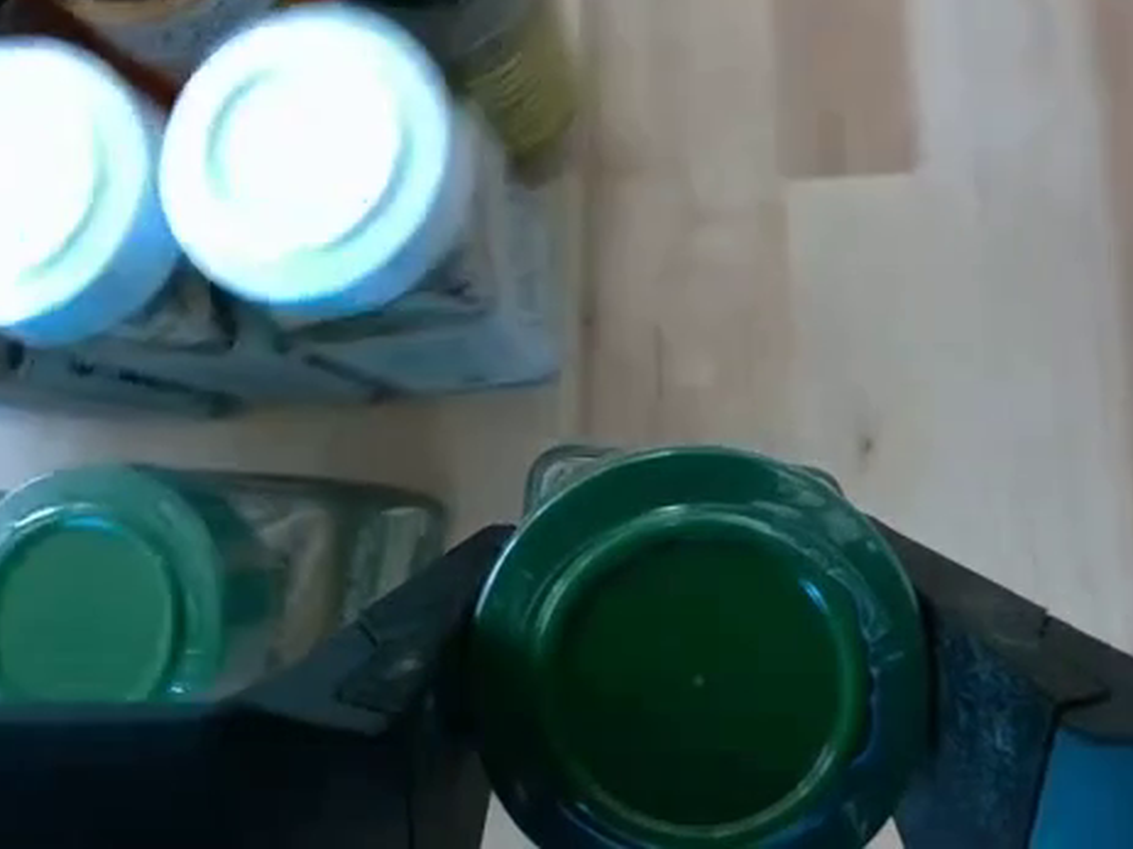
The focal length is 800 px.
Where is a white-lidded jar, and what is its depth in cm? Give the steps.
Location: (312, 155)
Opposite edges: (181, 247), (447, 87)
Span in pixels = √((447 - 181)² + (247 - 87)²) = 310 px
Real span ≈ 4.5 cm
Distance = focal length · real span / span in pixels = 800 · 4.5 / 310 = 11.6 cm
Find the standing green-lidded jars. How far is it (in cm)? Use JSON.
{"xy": [72, 615], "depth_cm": 10.3}
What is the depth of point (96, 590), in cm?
10.3
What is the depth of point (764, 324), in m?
0.256
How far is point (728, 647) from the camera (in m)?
0.073
